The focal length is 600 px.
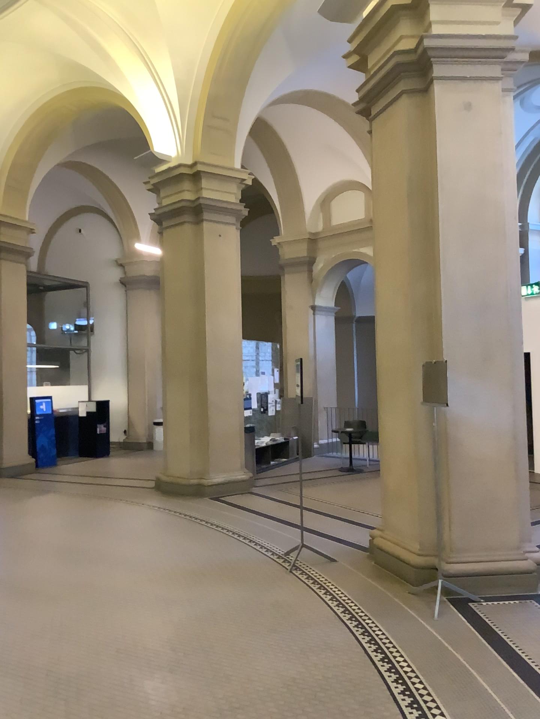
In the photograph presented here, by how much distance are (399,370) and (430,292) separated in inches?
27.4

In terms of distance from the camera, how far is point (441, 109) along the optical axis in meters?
4.70

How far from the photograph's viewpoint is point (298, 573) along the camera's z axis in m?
4.89

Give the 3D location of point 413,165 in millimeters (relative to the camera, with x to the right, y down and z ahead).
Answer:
(1173, -1510, 4859)

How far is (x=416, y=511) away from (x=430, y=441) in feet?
2.02

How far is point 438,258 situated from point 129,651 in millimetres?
3457

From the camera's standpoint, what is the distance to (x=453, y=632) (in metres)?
3.72

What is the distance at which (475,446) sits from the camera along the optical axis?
4.59 m

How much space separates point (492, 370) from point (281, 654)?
2.57 m

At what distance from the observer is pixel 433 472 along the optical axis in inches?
183

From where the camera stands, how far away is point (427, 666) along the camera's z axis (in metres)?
3.32

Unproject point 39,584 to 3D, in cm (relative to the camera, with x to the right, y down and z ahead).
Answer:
(-180, 183, 471)

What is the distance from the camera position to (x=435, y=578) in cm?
445

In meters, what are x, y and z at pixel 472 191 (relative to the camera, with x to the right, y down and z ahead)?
(1.59, -1.26, 4.68)

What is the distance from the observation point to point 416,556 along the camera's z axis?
475cm

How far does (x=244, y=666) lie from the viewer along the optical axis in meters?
3.35
